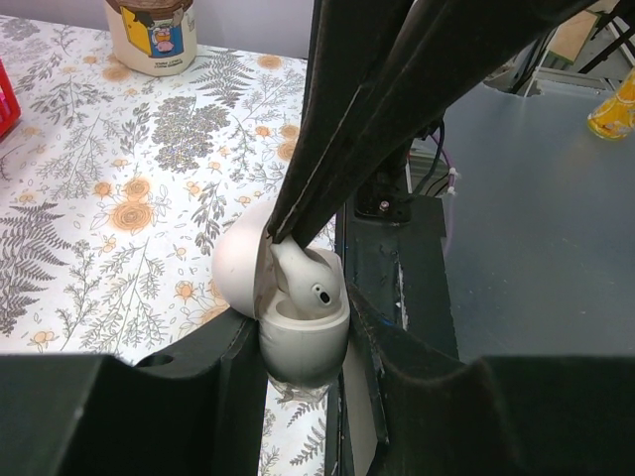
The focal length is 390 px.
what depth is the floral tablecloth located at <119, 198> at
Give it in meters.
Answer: 0.453m
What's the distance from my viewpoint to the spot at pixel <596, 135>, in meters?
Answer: 0.640m
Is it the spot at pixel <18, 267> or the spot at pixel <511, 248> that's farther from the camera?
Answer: the spot at pixel <511, 248>
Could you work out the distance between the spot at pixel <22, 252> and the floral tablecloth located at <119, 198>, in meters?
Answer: 0.111m
